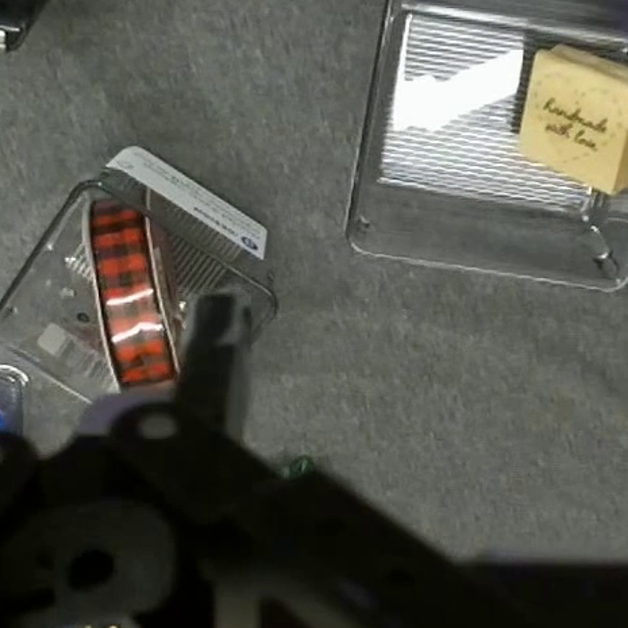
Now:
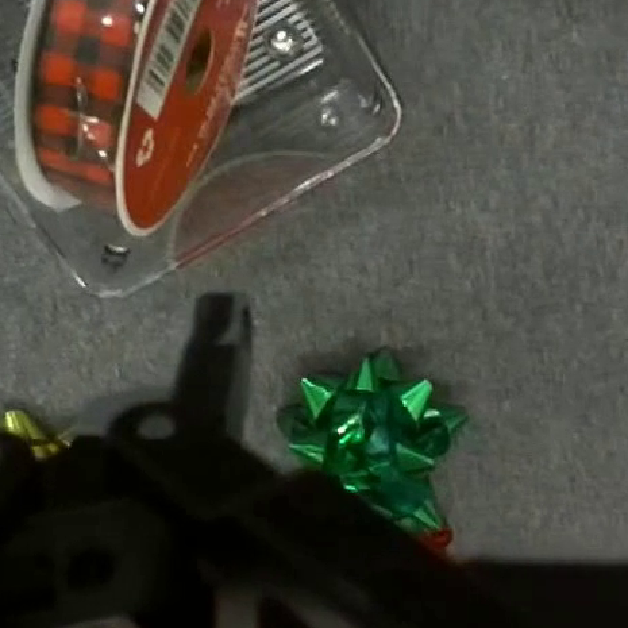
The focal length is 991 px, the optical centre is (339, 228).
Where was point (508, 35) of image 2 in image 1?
[366, 275]
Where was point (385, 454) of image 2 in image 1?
hidden
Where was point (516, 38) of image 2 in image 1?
[372, 277]
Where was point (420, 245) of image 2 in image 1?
[320, 396]
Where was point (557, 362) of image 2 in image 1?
[418, 468]
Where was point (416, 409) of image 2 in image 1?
hidden
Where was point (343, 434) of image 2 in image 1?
hidden
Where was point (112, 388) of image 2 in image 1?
hidden
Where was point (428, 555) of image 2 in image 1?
on the gripper
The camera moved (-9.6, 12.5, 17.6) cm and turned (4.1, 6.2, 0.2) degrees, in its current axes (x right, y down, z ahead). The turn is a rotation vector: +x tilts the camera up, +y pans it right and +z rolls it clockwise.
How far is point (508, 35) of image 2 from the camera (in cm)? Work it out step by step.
Same point in image 1: (366, 275)
Lens distortion: small
With the camera's turn undone = (366, 275) rotated by (-4.1, -6.2, -0.2) degrees = (259, 347)
Disparity in y = 347 − 35 = 312 px
Pixels from centre = 347 − 228 = 119 px
Depth = (focal length × move down − pixels from centre × move ahead) ÷ disparity = (991 × 12.5 − 119 × 17.6) ÷ 312 = (12387.5 − 2094.4) ÷ 312 = 10293.1 ÷ 312 = 33.0 cm
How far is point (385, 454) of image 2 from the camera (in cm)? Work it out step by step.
Same point in image 1: hidden, so can't triangulate
Depth ≈ 35.2 cm
